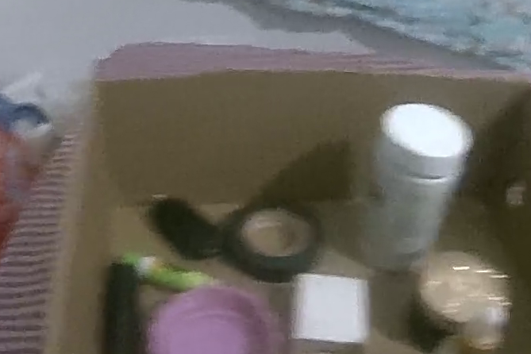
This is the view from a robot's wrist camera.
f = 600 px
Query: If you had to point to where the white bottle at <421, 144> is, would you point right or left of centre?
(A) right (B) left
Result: A
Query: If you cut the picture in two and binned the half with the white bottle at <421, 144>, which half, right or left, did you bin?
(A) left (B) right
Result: B
